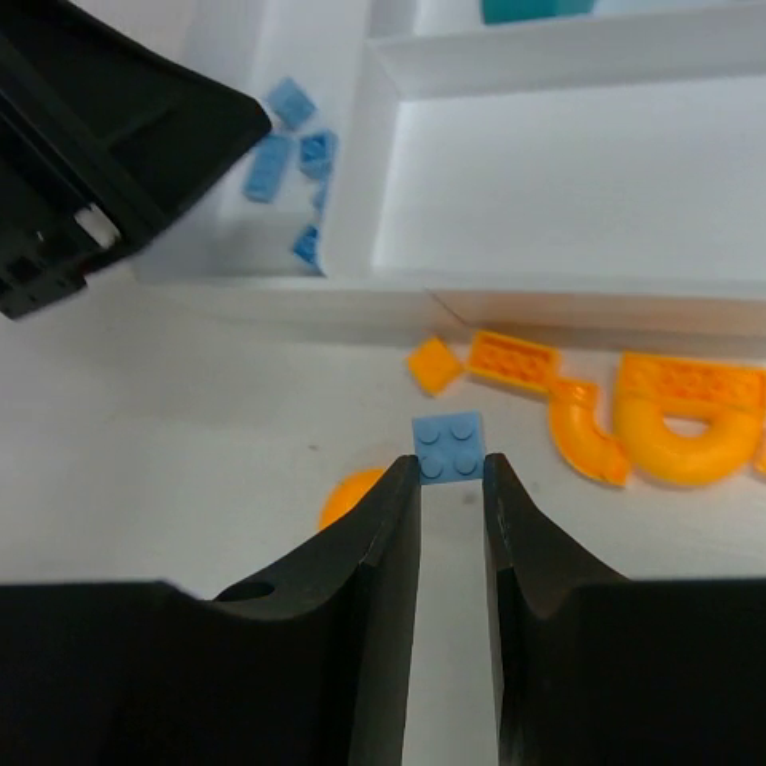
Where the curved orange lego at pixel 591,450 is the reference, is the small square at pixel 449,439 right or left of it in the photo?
Left

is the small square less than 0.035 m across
Yes

